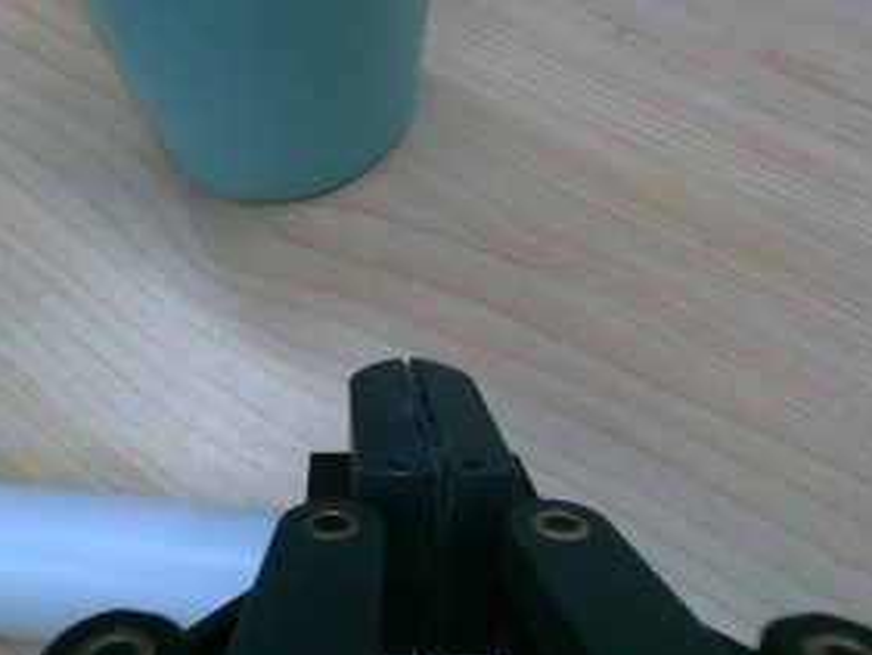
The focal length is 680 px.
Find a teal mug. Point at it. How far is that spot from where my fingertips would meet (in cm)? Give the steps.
Where the fingertips would meet: at (402, 411), depth ~ 11.2 cm
Teal mug: at (271, 85), depth ~ 13.3 cm
Ahead = object depth - fingertip depth = 13.3 - 11.2 = 2.1 cm
Right of the fingertips ~ -2.4 cm
Down from the fingertips ~ -6.3 cm
Straight-line distance = sqrt(ahead**2 + right**2 + down**2) = sqrt(2.1**2 + (-2.4)**2 + (-6.3)**2) = 7.1 cm
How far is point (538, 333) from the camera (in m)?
0.142
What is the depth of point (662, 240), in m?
0.150
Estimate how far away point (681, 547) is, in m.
0.120
